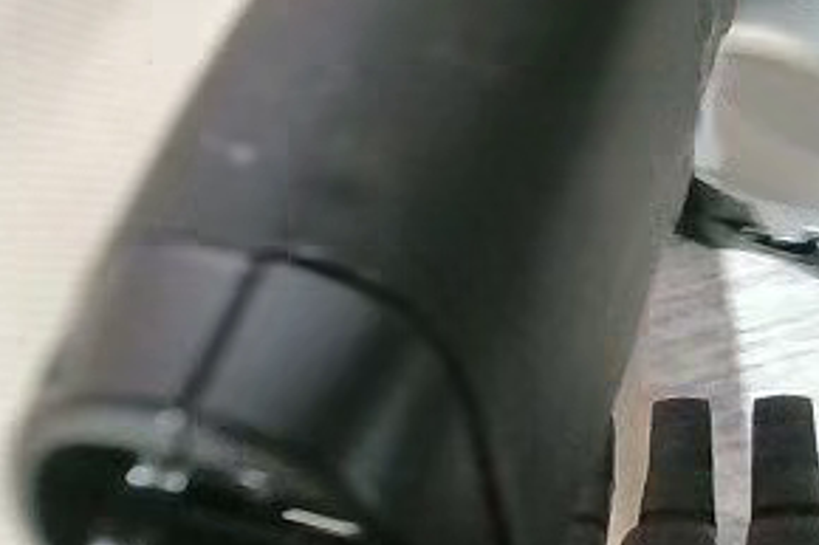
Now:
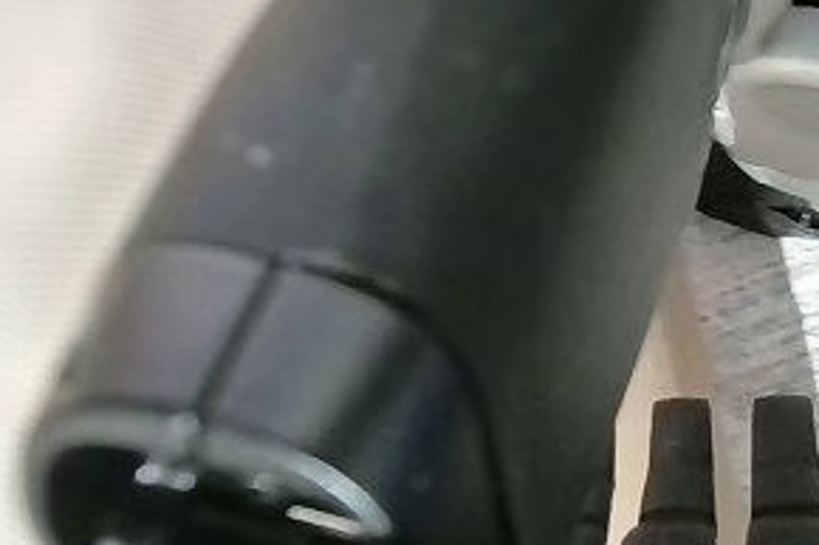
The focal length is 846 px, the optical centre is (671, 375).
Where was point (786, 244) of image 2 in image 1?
[726, 256]
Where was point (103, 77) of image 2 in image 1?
out of view
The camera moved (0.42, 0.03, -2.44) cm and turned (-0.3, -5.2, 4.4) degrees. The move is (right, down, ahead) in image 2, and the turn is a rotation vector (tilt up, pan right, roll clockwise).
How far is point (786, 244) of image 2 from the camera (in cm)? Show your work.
In image 1: (726, 256)
Lens distortion: small
Without the rotation = (726, 256) rotated by (0.3, 5.2, -4.4) degrees = (794, 243)
Disparity in x = 794 - 786 = 8 px, too small to triangulate
Estimated depth ≈ 58.3 cm
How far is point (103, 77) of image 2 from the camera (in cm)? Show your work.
In image 1: out of view, so can't triangulate
Estimated depth ≈ 34.6 cm
